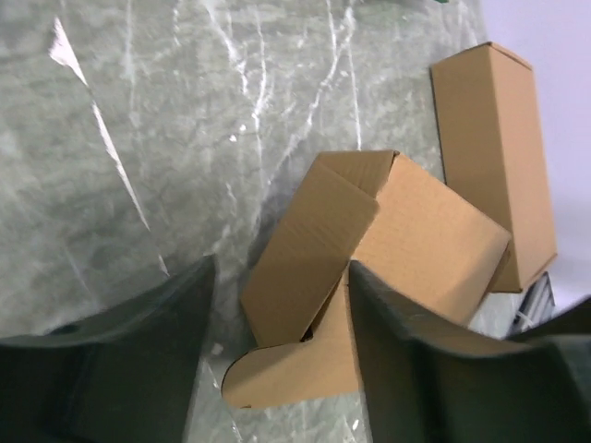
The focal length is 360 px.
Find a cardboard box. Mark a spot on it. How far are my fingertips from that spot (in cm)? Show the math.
Where the fingertips would meet: pixel (279, 266), depth ≈ 14.9 cm
Cardboard box: pixel (483, 85), depth ≈ 36.7 cm
Ahead = object depth - fingertip depth = 36.7 - 14.9 = 21.8 cm
Right of the fingertips ≈ 20.0 cm
Down from the fingertips ≈ -16.0 cm
Distance = sqrt(ahead^2 + right^2 + down^2) = sqrt(21.8^2 + 20.0^2 + (-16.0)^2) = 33.6 cm
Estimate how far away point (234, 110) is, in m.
0.22
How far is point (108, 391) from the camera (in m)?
0.07
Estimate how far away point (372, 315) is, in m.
0.10
